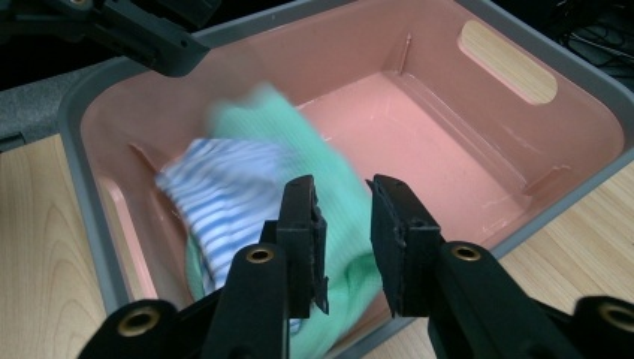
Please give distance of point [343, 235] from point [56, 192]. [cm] Roughly 22.0 centimetres in a straight line.
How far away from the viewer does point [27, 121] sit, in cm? The camera is 116.7 centimetres from point [27, 121].
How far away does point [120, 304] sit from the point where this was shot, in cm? Looks like 11.7 centimetres.
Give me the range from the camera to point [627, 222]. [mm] Estimated at 234 millimetres.
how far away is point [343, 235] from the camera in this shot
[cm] Its depth is about 18.2 centimetres.
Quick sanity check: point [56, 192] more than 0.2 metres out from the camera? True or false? true
